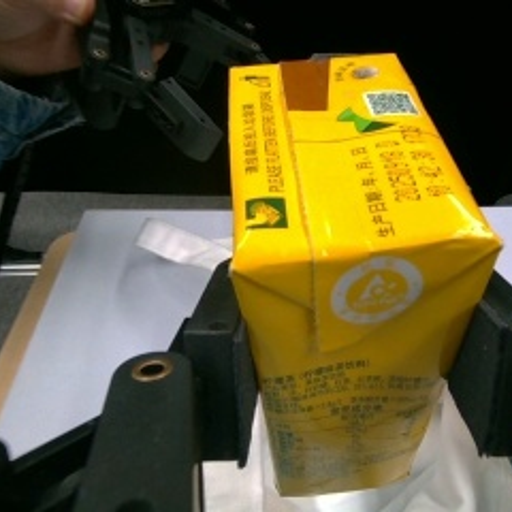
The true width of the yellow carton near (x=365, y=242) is 1.6 in.
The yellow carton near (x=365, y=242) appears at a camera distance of 2.6 in.
